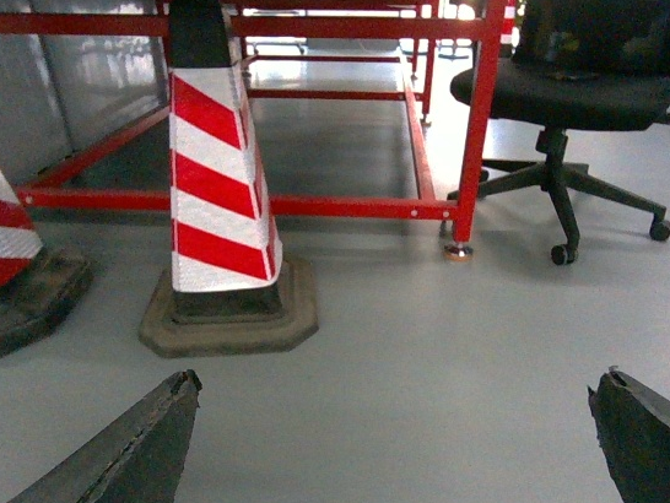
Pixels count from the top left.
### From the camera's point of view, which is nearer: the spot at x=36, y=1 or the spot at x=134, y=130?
spot at x=36, y=1

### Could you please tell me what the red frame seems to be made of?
Painted metal

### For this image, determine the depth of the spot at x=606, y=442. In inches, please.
3.6

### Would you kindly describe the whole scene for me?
This is a low view across a smooth grey floor, with a red frame standing in the background. Two red-and-white striped traffic cones with dark bases are on the left, and a black swivel chair on casters is at the upper right. Dark gripper fingers show at the lower edges of the photo.

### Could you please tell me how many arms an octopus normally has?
An octopus normally has eight arms.

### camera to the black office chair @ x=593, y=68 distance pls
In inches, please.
55.2

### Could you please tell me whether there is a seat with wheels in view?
Yes, there is.

